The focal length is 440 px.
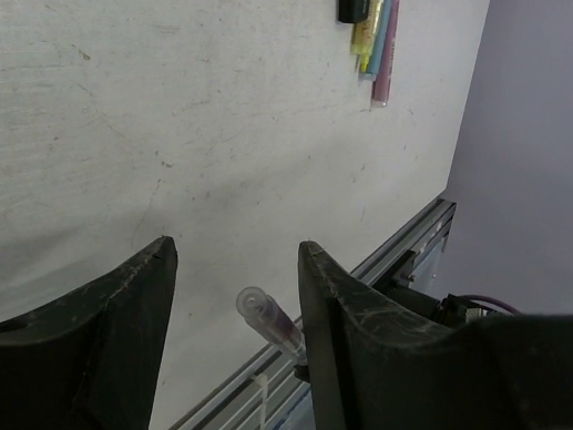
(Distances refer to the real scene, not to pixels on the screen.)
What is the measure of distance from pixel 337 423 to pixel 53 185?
0.376ft

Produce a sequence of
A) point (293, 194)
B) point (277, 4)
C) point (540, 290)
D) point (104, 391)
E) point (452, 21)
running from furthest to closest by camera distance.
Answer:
1. point (540, 290)
2. point (452, 21)
3. point (293, 194)
4. point (277, 4)
5. point (104, 391)

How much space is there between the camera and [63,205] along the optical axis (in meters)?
0.146

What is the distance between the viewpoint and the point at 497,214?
2.313ft

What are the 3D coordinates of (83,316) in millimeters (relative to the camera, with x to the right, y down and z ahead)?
(-38, 19, 80)

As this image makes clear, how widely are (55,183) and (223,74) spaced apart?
3.53 inches

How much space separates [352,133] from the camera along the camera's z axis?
13.05 inches

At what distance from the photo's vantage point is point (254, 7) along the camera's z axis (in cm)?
19.8

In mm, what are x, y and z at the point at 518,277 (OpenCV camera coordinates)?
(367, 99, 722)

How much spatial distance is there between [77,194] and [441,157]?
1.742 feet

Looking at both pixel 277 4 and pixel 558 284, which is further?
pixel 558 284

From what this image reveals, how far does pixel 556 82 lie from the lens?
1.984ft

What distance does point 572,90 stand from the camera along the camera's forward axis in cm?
59.9

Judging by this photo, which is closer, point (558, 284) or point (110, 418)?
point (110, 418)

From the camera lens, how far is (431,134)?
1.698 feet

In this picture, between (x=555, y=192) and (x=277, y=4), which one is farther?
(x=555, y=192)

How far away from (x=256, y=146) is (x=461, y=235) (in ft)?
1.981

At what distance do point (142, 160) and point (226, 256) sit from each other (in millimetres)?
86

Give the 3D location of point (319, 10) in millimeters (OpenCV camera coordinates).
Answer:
(19, -116, 244)

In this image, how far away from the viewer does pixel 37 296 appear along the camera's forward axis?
14.7 centimetres

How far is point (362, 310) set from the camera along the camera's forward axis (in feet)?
0.286

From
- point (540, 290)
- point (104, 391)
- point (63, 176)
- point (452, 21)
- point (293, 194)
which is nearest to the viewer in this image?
point (104, 391)

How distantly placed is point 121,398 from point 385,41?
293mm
